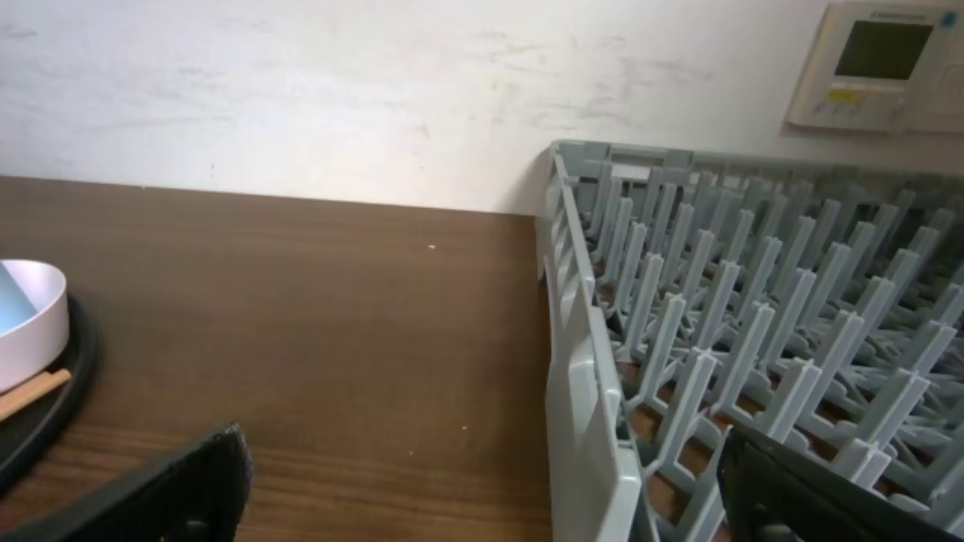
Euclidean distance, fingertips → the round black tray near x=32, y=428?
~33.5cm
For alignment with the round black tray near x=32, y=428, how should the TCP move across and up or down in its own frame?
26.7cm left; 13.6cm down
